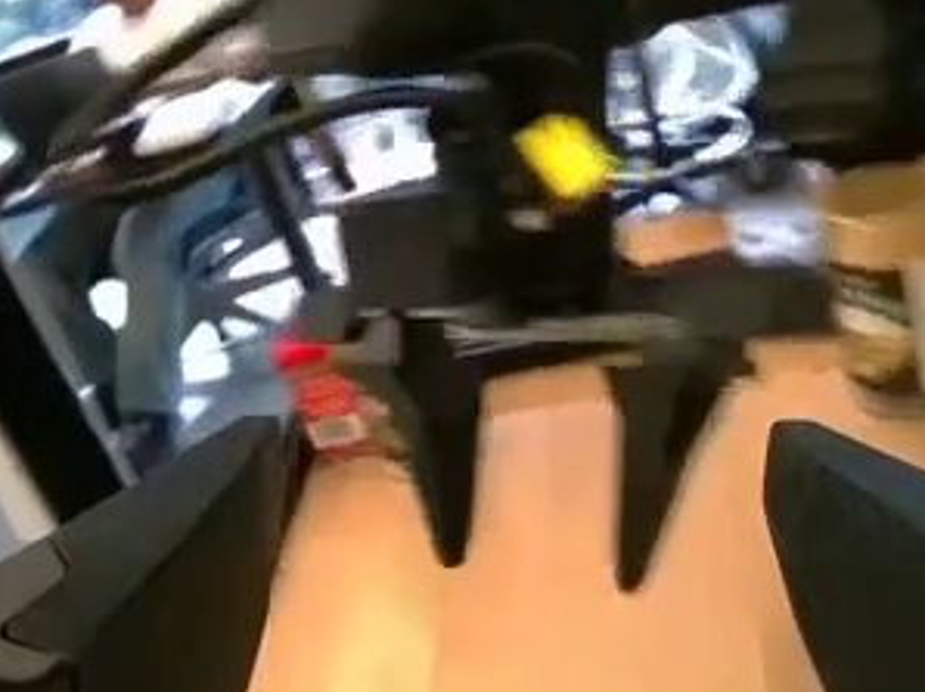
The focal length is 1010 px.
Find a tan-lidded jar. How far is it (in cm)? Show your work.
Pixel: (886, 203)
Opposite edges: (882, 165), (909, 415)
Size in pixels = sqrt((909 - 882)^2 + (415 - 165)^2) = 251 px
Real size ≈ 12.0 cm
Depth = focal length * real size / size in pixels = 1010 * 12.0 / 251 = 48.3 cm
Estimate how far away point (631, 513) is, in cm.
30.2
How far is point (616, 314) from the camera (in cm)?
29.9
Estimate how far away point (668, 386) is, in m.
0.292
